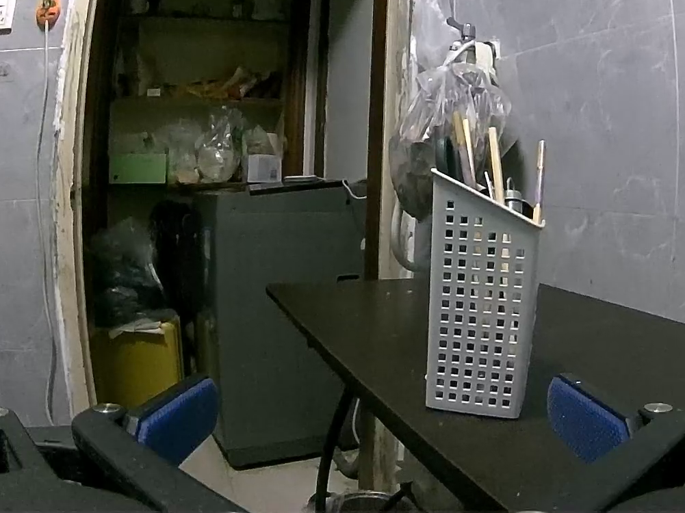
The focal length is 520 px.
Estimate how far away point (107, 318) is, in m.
1.650
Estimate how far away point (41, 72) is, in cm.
80.1
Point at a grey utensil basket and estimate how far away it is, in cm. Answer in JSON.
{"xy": [485, 247], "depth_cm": 35.1}
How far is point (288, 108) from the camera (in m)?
2.228
